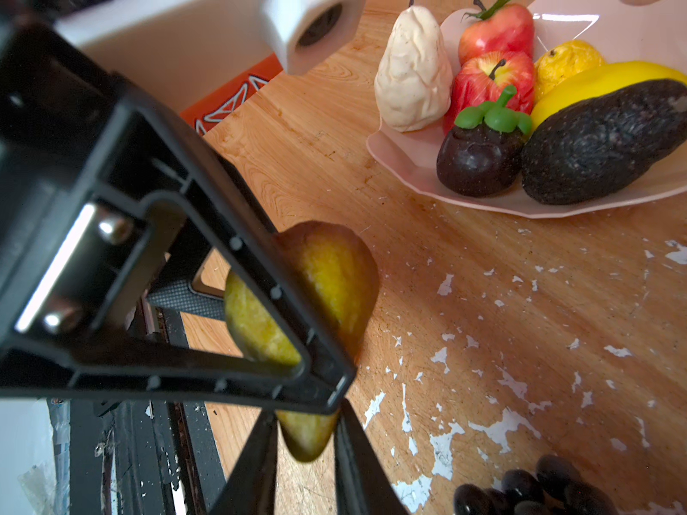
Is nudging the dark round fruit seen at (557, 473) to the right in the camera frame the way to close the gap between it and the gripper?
no
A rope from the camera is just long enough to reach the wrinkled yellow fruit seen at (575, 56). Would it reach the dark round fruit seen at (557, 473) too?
yes
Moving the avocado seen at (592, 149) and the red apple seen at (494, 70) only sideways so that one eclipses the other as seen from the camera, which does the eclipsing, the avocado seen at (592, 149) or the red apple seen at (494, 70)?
the avocado
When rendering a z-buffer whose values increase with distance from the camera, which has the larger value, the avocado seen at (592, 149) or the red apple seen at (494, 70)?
the red apple
